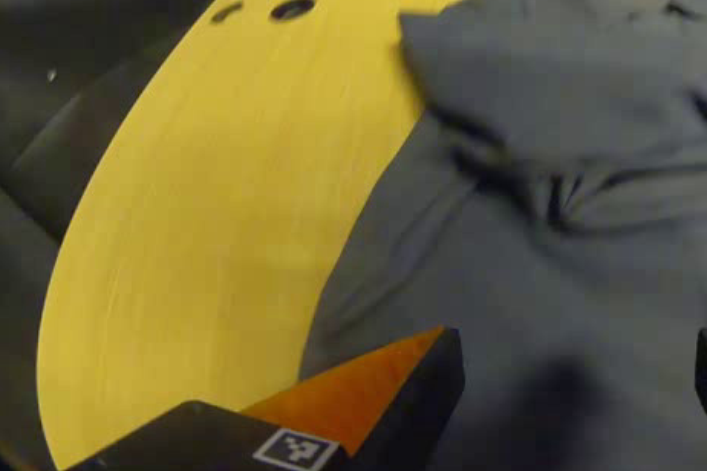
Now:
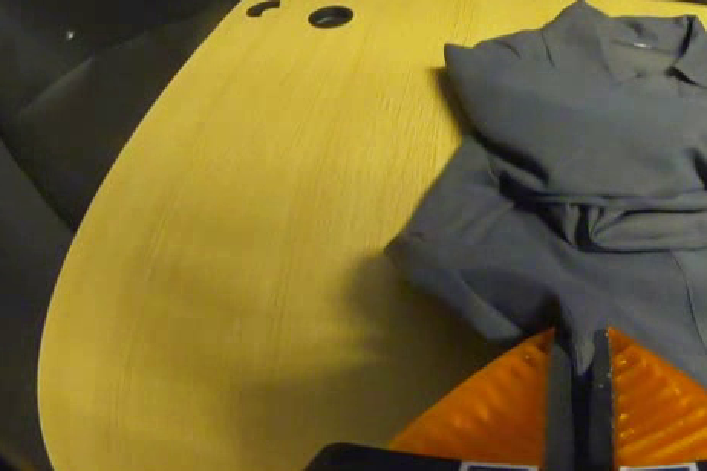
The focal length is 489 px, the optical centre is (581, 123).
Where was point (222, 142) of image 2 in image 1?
[183, 155]
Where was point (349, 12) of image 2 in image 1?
[312, 1]
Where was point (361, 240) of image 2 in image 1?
[310, 247]
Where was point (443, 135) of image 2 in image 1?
[400, 115]
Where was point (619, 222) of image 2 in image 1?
[601, 193]
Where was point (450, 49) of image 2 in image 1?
[407, 18]
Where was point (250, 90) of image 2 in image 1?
[211, 97]
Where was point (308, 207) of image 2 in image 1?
[258, 213]
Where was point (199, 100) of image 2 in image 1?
[166, 115]
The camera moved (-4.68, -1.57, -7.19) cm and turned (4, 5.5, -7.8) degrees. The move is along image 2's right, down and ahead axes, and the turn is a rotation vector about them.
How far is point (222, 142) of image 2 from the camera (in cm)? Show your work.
Same point in image 1: (183, 155)
Lens distortion: too large to triangulate
Depth ≈ 34.5 cm
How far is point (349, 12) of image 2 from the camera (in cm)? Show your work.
Same point in image 1: (312, 1)
Lens distortion: too large to triangulate
Depth ≈ 52.8 cm
